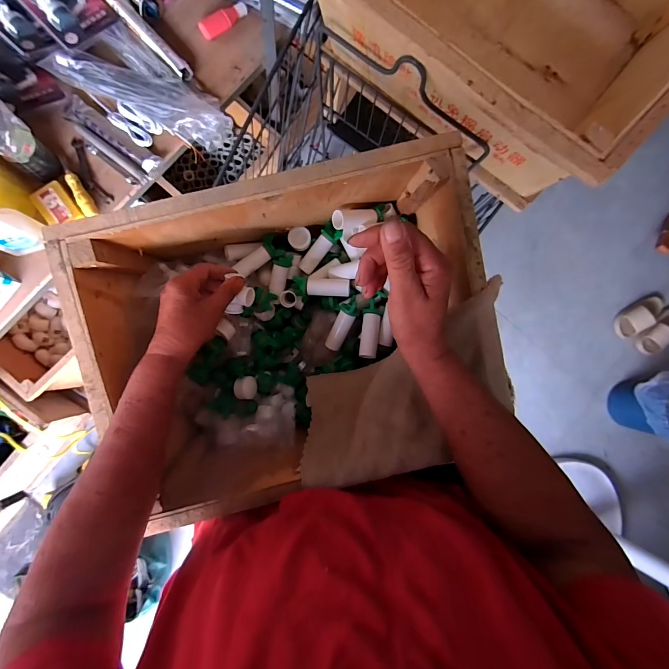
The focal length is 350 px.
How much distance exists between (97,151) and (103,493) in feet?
2.60

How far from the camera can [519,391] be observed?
1513 millimetres

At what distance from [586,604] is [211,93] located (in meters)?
1.04

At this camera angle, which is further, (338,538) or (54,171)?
(54,171)

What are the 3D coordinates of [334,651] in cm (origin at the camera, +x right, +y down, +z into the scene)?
(0.0, 17.5, 19.6)

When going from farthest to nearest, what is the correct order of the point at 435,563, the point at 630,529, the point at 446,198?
the point at 630,529, the point at 446,198, the point at 435,563

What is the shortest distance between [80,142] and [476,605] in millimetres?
1031

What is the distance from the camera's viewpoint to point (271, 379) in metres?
0.49

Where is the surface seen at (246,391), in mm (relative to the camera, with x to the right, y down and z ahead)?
(-117, 74, 463)

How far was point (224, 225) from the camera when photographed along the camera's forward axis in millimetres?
385

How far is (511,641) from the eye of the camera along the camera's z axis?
20.3cm

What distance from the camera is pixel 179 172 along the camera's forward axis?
1098 millimetres

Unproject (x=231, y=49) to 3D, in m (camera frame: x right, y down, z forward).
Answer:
(-0.242, -0.671, 0.810)

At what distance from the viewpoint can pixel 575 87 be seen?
54.7 cm

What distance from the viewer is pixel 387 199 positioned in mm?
442

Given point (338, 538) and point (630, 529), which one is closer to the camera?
point (338, 538)

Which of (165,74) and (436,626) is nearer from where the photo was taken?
(436,626)

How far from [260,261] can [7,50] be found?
79.6 centimetres

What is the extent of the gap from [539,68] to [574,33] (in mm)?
64

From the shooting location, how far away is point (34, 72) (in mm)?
734

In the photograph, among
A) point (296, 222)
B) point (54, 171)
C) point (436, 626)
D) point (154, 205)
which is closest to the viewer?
point (436, 626)

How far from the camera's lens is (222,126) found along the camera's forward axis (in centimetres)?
79.0

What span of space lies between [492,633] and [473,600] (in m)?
0.02
